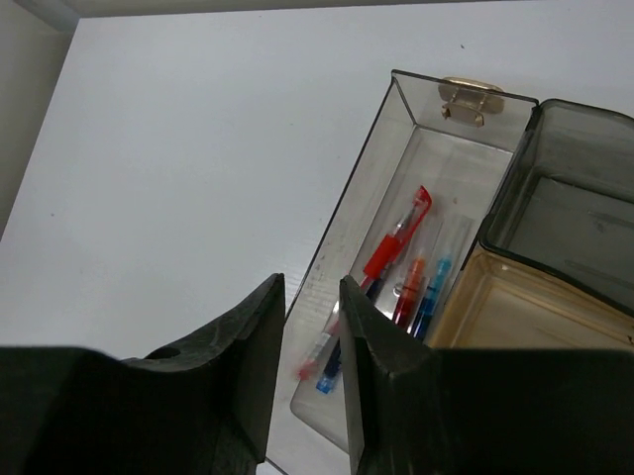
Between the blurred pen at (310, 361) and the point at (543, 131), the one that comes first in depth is the point at (543, 131).
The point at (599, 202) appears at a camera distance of 22 cm.
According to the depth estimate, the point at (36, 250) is 42 cm from the camera.
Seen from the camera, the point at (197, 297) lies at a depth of 32 cm.
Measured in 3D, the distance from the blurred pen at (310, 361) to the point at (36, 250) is 35 cm.
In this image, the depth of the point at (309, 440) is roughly 26 cm.
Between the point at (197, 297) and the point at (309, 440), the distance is 14 cm.
